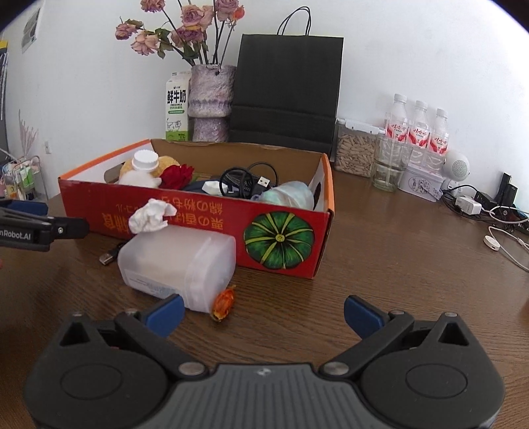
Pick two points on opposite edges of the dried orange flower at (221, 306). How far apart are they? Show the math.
True span ≈ 2.7 cm
Endpoints: (216, 321), (228, 287)
Span in the image = √((228 − 216)² + (321 − 287)²) = 36 px
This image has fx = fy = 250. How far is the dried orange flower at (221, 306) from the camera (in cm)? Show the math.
Depth = focal length × true span ÷ span in the image = 250 × 2.7 ÷ 36 = 18.8 cm
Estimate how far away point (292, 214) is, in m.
0.191
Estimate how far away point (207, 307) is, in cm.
16.8
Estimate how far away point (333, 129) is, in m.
0.498
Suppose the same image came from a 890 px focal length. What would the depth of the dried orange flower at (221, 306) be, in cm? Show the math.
Depth = focal length × true span ÷ span in the image = 890 × 2.7 ÷ 36 = 66.8 cm
